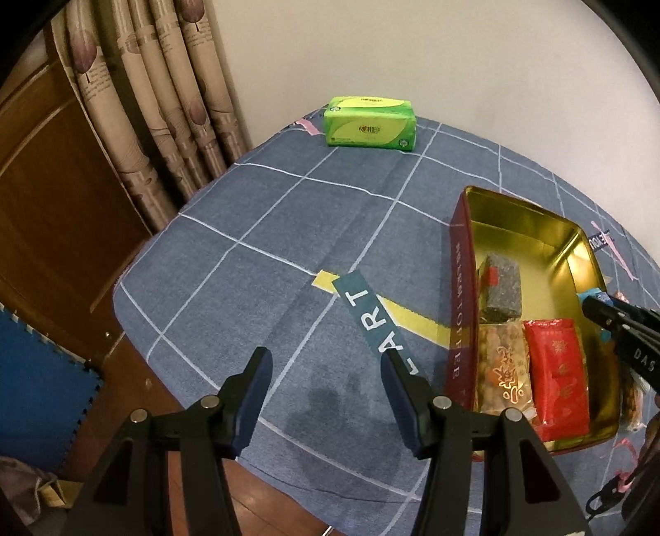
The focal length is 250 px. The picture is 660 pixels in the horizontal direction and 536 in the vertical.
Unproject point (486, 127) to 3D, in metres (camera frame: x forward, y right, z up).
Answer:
(0.344, 0.311, 0.304)

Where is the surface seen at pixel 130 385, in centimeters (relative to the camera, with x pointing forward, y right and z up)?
(67.0, -71.3, -36.8)

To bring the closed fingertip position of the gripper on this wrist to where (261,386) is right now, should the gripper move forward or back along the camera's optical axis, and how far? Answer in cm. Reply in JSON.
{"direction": "back", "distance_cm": 3.6}

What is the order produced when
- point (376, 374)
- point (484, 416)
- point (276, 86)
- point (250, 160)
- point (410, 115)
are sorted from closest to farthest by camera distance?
1. point (484, 416)
2. point (376, 374)
3. point (410, 115)
4. point (250, 160)
5. point (276, 86)

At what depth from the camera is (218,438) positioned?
0.197ft

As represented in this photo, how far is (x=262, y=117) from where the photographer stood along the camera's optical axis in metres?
0.629

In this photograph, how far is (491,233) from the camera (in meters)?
0.233

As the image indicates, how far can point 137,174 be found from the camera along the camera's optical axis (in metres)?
0.484

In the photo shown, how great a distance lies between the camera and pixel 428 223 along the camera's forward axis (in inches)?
9.72

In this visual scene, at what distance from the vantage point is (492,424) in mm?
61

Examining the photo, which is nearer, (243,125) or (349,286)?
(349,286)

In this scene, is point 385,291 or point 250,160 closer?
point 385,291

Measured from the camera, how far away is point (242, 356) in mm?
189

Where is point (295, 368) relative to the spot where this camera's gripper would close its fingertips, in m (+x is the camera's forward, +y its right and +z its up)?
(0.050, -0.022, -0.027)

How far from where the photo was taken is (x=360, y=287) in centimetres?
21.1

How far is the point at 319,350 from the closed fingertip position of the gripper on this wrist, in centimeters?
5.8

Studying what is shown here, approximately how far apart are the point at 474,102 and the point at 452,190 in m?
0.258

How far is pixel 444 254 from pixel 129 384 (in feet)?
3.371

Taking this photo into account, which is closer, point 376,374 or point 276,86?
point 376,374

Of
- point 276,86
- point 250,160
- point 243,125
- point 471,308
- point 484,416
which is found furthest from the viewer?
point 243,125

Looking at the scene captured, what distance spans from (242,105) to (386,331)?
0.800 metres

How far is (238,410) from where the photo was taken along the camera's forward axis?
7.1 centimetres

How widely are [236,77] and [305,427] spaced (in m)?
0.851

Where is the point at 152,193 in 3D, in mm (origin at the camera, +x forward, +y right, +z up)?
(555, -483, 257)

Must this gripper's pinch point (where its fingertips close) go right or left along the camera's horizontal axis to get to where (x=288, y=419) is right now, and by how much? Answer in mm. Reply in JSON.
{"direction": "left", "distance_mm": 26}

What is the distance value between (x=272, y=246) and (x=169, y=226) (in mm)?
164

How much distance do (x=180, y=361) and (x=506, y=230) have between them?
0.364 metres
